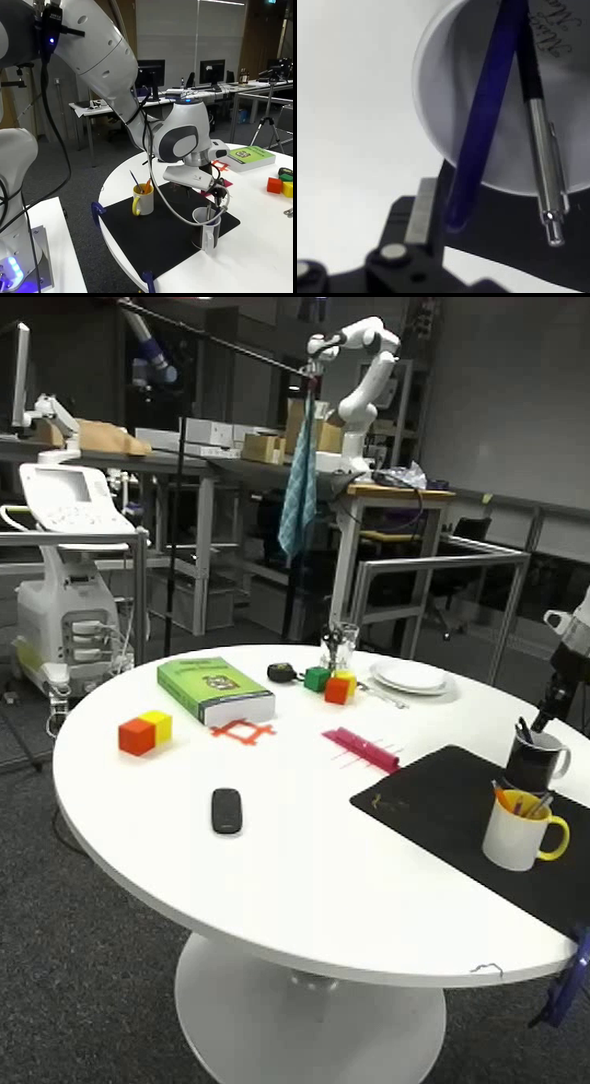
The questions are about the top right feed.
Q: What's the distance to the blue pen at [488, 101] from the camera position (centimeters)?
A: around 20.8 centimeters
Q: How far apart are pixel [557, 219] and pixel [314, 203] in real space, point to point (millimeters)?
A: around 219 millimeters
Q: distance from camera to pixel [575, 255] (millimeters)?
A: around 354 millimeters
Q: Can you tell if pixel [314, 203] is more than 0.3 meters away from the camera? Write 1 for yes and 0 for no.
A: 1
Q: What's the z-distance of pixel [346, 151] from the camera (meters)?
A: around 0.343 meters
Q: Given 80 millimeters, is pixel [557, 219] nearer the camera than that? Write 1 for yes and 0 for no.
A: 0
